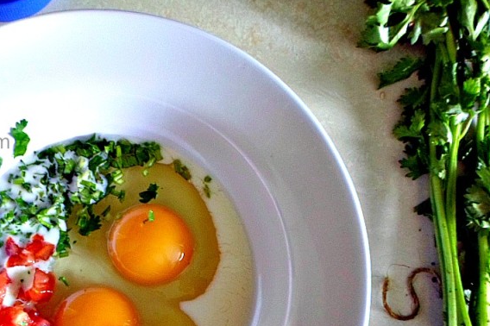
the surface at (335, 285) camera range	32 centimeters
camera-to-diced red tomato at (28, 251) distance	35 centimeters
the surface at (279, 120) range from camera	32 centimeters
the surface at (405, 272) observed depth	34 centimeters
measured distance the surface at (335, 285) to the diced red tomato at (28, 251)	14 centimeters
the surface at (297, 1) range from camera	35 centimeters
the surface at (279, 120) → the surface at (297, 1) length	7 centimeters
